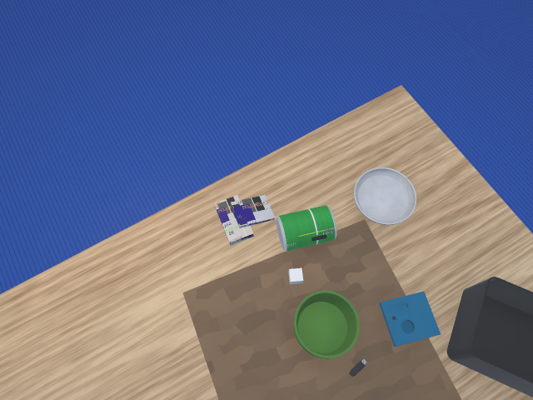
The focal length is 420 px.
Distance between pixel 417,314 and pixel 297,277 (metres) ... 0.24
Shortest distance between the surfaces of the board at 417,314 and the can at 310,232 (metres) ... 0.15
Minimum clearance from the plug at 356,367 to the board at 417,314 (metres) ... 0.06
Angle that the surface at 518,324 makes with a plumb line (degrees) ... 90
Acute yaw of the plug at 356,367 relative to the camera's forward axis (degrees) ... 49
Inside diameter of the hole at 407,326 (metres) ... 0.03
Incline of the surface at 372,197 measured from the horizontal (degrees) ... 0
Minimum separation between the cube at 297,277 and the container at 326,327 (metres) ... 0.04
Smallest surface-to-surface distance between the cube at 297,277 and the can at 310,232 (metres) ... 0.04
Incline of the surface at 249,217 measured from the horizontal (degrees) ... 21
